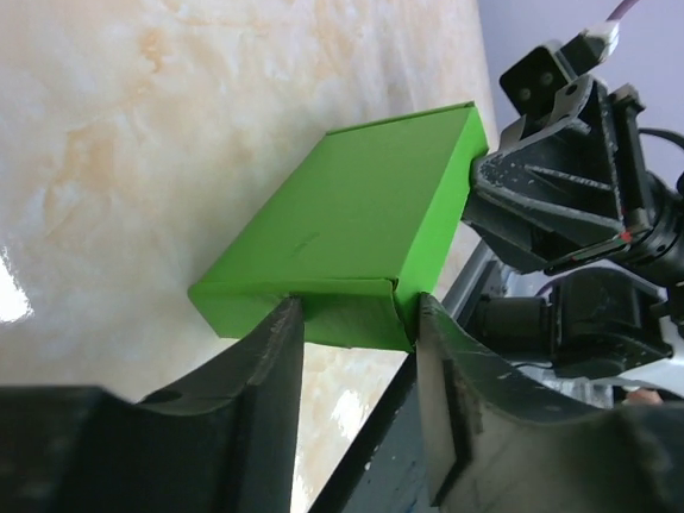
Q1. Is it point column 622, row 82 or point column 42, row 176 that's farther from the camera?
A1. Point column 622, row 82

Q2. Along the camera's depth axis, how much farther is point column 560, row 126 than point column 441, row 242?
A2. Roughly 68 mm

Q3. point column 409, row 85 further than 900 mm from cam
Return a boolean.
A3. False

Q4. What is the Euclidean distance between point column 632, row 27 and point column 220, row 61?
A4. Roughly 567 mm

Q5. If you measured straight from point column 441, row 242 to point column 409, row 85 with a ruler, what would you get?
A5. Roughly 229 mm

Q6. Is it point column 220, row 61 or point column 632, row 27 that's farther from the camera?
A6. Point column 632, row 27

